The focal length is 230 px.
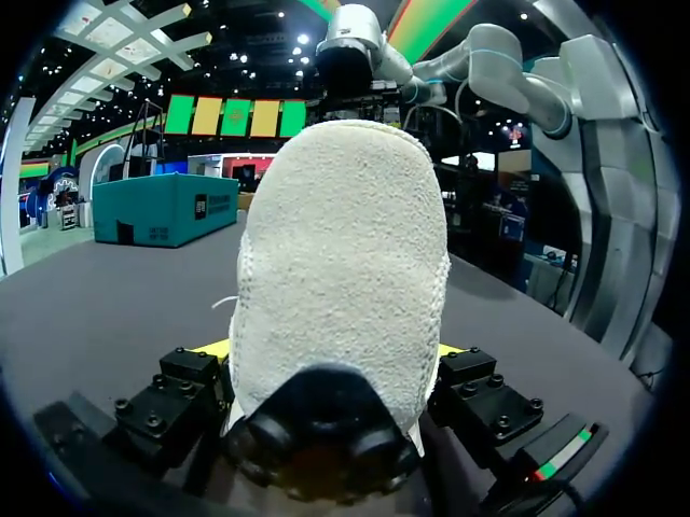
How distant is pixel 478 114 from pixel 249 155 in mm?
4623

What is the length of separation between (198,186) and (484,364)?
530 millimetres

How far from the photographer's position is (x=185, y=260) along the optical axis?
0.306 m

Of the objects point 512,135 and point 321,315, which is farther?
point 512,135

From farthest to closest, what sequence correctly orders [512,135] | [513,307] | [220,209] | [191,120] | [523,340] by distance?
[191,120] > [512,135] > [220,209] > [513,307] > [523,340]

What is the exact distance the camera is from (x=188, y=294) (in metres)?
0.205

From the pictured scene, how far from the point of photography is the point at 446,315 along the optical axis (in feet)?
0.728

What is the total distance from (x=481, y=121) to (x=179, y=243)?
3647 millimetres

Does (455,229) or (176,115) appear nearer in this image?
(455,229)

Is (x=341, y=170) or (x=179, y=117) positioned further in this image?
(x=179, y=117)

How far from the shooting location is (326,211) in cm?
5.7

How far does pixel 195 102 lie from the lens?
349.3 cm

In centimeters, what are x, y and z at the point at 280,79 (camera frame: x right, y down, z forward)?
(-129.1, -410.2, 393.5)

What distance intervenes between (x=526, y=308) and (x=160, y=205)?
62.8 centimetres

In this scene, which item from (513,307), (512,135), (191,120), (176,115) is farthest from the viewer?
(191,120)

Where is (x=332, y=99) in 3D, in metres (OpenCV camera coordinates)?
(-0.006, -0.219, 0.261)

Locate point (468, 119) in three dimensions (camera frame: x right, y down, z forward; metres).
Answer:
(1.637, -1.732, 2.108)

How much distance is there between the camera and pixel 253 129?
4.339 metres

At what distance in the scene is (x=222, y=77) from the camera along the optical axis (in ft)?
10.822

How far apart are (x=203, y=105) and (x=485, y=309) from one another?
579.6cm

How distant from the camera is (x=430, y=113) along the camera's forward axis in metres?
2.049

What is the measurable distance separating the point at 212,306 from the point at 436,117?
2.780m

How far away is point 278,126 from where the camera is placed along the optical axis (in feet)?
14.624
